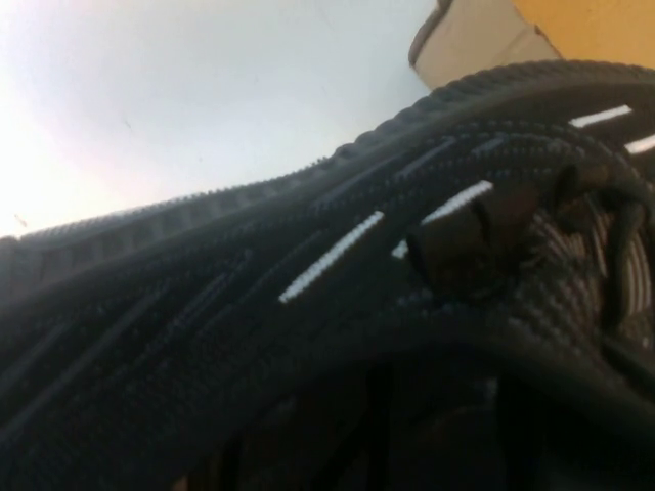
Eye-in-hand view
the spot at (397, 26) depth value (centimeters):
36.5
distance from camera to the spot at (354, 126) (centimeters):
36.4
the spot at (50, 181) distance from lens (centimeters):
35.5
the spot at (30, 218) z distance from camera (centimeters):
35.4
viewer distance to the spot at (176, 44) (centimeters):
35.9
